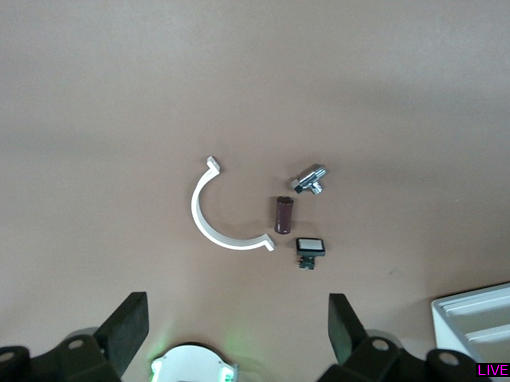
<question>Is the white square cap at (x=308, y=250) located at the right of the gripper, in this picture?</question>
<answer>Yep</answer>
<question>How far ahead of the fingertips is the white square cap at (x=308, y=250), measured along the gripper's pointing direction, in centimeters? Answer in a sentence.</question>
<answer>Counting only the direction the gripper points, the white square cap at (x=308, y=250) is ahead of the jaw tips by 38.1 cm.</answer>
